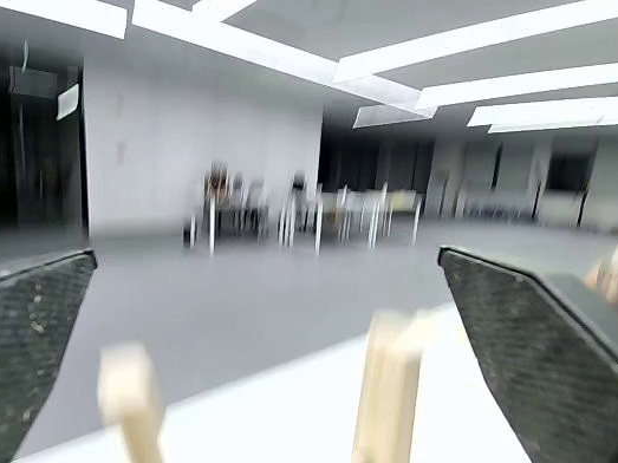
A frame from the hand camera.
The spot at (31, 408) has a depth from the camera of 6.6 centimetres.
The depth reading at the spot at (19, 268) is 6.5 centimetres.
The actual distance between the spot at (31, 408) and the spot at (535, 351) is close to 9.5 centimetres.
